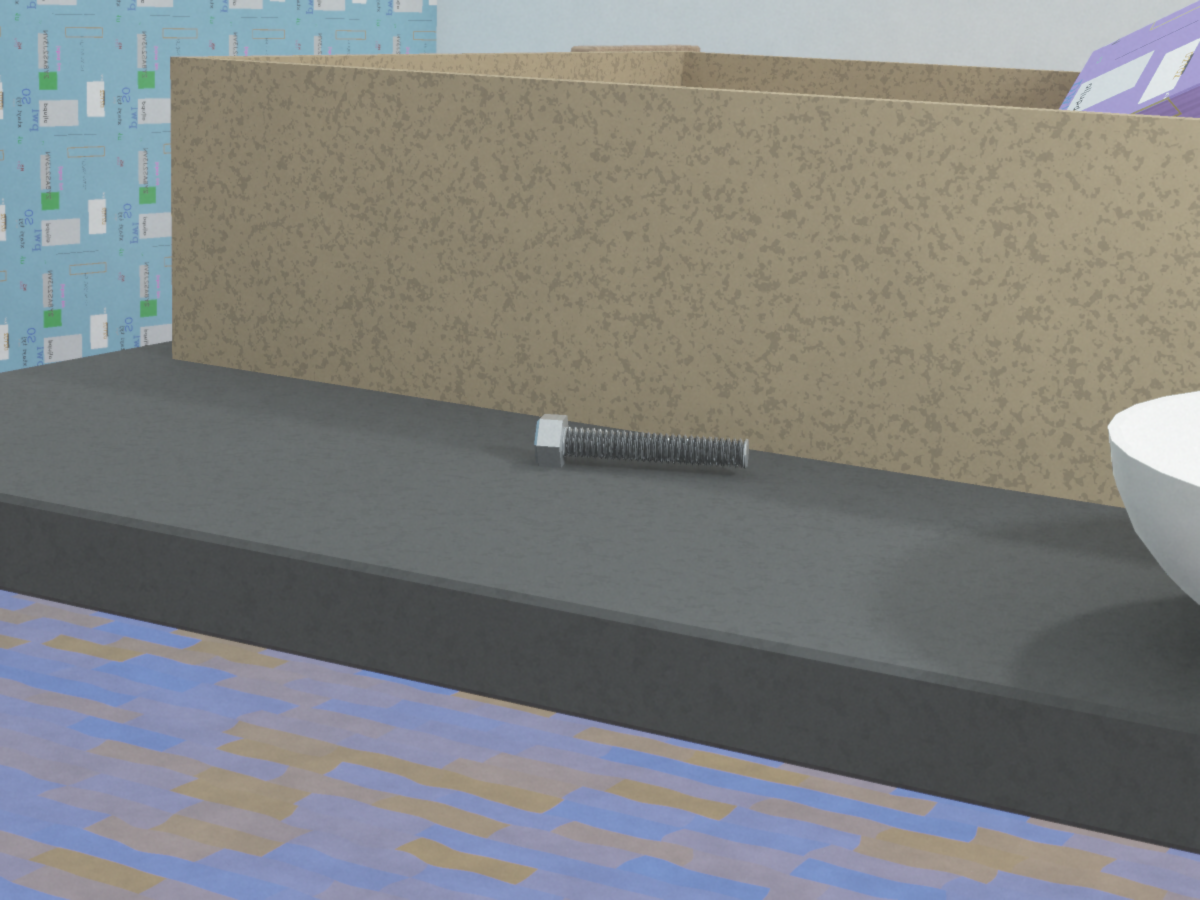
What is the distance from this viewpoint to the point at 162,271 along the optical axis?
4.25m

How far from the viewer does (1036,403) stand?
2.224 feet

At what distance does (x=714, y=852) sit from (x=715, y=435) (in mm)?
1665

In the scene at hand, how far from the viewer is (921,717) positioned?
50.0cm

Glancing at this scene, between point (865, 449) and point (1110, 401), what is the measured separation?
0.280 ft

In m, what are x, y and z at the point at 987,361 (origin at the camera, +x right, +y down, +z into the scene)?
(0.123, -0.028, 0.684)

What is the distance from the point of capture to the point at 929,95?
1092mm

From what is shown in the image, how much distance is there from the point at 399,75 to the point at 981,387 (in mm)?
248

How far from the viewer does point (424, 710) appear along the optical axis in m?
2.77

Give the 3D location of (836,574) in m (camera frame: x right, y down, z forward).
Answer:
(0.064, 0.034, 0.579)

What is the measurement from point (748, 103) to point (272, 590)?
24.2 centimetres

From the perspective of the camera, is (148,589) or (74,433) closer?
(148,589)

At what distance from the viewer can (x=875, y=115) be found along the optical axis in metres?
0.69

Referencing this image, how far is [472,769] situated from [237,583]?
6.565ft

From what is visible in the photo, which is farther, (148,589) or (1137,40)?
(1137,40)

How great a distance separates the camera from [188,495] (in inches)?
25.26

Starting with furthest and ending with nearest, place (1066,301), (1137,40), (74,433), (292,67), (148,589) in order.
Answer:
(1137,40) → (292,67) → (74,433) → (1066,301) → (148,589)

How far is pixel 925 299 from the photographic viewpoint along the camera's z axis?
2.270ft

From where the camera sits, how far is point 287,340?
32.86 inches

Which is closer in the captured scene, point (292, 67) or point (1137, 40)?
point (292, 67)

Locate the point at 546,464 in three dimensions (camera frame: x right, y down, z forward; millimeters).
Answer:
(-17, 5, 696)

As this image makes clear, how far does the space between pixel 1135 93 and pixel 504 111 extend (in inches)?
10.16

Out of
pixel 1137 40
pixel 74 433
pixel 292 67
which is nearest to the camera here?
pixel 74 433
